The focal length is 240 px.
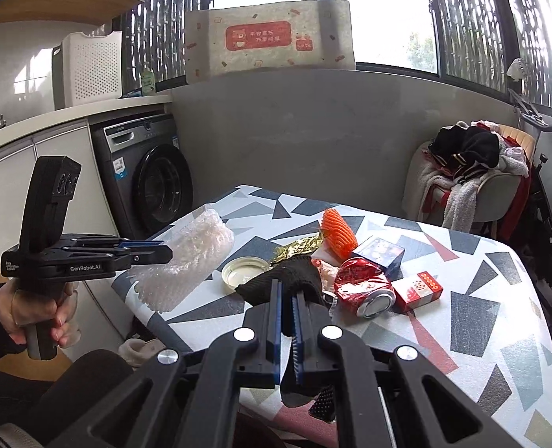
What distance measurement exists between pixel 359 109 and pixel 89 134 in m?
1.302

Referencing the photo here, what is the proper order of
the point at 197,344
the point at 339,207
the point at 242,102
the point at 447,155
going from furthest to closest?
1. the point at 242,102
2. the point at 447,155
3. the point at 339,207
4. the point at 197,344

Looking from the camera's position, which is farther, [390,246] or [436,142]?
[436,142]

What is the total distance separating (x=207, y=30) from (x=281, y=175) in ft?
3.415

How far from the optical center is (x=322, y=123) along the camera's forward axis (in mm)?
1246

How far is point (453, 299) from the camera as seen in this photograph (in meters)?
0.341

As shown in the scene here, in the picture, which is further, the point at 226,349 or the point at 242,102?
the point at 242,102

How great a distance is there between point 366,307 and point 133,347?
0.903 meters

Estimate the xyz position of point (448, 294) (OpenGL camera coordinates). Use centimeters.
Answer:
(32.1, -13.1, -35.5)

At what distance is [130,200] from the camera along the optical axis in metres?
0.900

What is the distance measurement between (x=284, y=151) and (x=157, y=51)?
1.238m

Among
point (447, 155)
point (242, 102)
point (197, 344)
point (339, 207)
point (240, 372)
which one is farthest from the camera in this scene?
point (242, 102)

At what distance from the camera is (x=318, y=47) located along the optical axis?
1.114m

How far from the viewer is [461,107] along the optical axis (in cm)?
101.7

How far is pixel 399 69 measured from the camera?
3.697 feet

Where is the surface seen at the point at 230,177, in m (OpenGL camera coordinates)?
(-0.278, 0.281, -1.442)

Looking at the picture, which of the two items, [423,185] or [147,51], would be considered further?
[147,51]

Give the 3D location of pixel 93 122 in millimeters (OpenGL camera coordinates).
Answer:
(-712, 396, -680)

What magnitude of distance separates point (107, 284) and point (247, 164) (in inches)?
39.09

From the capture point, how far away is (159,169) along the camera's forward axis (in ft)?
3.777

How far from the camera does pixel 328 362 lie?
2.56 inches

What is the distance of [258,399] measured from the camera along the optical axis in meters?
0.248

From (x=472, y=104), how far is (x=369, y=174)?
867mm
